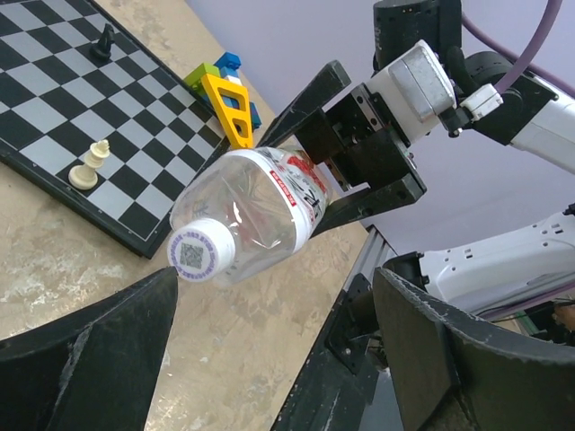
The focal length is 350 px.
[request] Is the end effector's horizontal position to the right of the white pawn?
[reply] Yes.
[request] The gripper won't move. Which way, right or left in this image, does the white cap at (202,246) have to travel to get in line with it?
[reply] Right.
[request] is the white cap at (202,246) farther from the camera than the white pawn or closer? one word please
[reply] Closer.
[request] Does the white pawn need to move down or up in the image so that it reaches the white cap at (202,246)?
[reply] Down.
